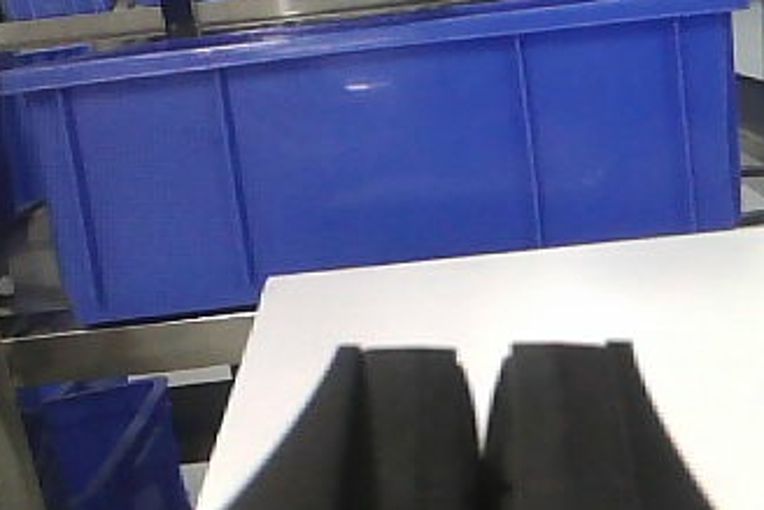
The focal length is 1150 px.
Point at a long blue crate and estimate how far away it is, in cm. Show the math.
Location: (515, 124)
Edges: (51, 198), (733, 99)
Span in pixels = sqrt((733 - 51)^2 + (198 - 99)^2) = 689 px
Real span: about 44.0 cm
Depth = focal length * real span / span in pixels = 1150 * 44.0 / 689 = 73.4 cm
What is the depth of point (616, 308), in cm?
60.2
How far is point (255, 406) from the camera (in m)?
0.54
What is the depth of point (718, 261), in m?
0.64
